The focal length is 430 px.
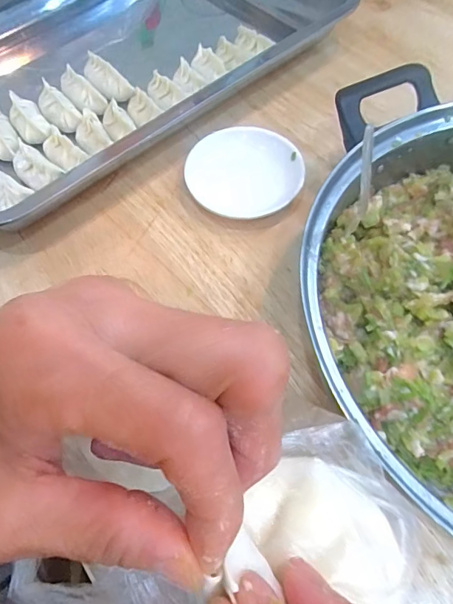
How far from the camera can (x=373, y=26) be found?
42.3cm

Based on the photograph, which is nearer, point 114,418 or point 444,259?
point 114,418

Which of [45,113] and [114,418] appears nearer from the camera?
[114,418]

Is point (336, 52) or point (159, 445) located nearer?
point (159, 445)

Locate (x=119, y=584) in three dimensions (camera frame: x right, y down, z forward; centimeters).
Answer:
(-4.0, 10.4, 15.7)

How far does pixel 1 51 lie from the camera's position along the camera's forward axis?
0.44m

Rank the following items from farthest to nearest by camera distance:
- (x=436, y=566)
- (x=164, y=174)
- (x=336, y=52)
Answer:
(x=336, y=52) → (x=164, y=174) → (x=436, y=566)

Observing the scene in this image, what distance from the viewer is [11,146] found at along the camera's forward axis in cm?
33.1

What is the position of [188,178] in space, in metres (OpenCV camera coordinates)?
(-0.029, -0.093, 0.317)

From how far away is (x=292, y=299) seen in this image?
294mm

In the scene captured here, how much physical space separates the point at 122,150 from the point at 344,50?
0.813 feet

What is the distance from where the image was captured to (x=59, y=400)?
9.6cm

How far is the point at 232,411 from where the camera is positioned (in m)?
0.11

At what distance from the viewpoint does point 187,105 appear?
308mm

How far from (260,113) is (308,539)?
0.33 metres

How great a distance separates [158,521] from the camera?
4.59 inches

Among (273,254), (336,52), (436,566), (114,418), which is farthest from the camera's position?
(336,52)

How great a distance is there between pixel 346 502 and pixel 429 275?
0.432ft

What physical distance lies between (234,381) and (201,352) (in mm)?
11

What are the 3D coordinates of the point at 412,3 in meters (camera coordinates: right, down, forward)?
(0.188, -0.305, 0.445)

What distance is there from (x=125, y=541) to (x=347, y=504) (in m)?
0.08

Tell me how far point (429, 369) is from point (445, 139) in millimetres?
158

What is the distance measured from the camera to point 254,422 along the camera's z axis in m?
0.11
